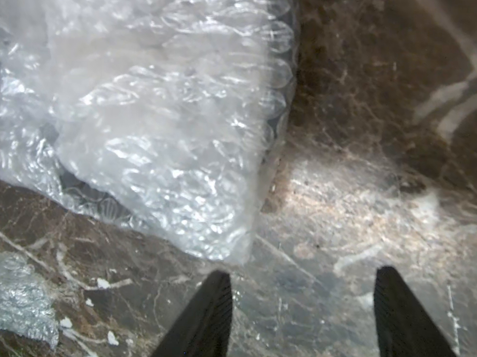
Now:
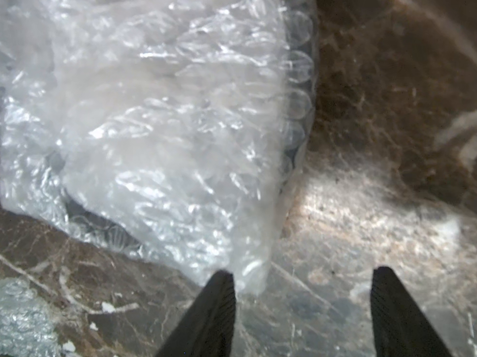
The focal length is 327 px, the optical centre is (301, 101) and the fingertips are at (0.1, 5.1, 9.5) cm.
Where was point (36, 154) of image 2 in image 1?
[30, 126]
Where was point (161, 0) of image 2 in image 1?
out of view
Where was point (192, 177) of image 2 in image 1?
[177, 146]
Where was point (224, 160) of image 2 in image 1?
[209, 130]
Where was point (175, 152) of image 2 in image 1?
[162, 122]
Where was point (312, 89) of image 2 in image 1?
[292, 59]
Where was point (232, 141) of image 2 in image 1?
[217, 110]
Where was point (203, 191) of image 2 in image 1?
[188, 158]
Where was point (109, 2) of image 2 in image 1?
out of view
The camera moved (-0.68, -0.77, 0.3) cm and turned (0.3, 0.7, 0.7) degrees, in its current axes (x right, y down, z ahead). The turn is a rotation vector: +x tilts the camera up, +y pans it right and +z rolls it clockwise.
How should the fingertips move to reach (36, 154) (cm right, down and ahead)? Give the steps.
In image 1: (30, 126)
Lens distortion: small, but non-square pixels can throw off triangulation
Estimated depth ≈ 11.9 cm
Right of the camera = (x - centre x) * depth / focal length = (36 - 301) * 11.9 / 327 = -9.6 cm
Down from the camera = (y - centre y) * depth / focal length = (154 - 101) * 11.9 / 327 = 1.9 cm
From the fingertips = (right, down, depth) - fingertips = (-9.6, 1.9, 11.9) - (0.1, 5.1, 9.5) = (-9.7, -3.2, 2.4) cm
Would closing now pinch that exact spot? no
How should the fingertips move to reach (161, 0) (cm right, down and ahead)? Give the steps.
In image 1: out of view, so can't triangulate
Estimated depth ≈ 9.2 cm
Right of the camera ≈ -3.9 cm
Down from the camera ≈ -2.6 cm
From the fingertips = (right, down, depth) - fingertips = (-3.9, -2.6, 9.2) - (0.1, 5.1, 9.5) = (-4.0, -7.7, -0.3) cm
Would closing now pinch that exact spot? no
